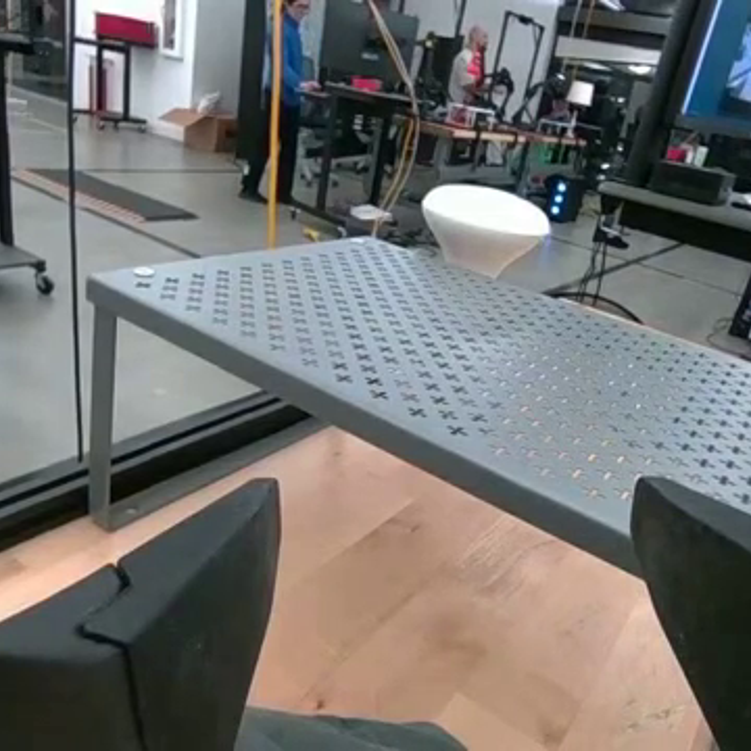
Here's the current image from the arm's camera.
left/right distance from the fingertips to the perforated plate at x=547, y=403
Report lengths in meters. Reply in plain English.
That's 0.052 m to the right.
After a 0.22 m push forward along its pointing axis, is the end effector still shy of the perforated plate at x=547, y=403? Write 1 for yes and 0 for no.
0
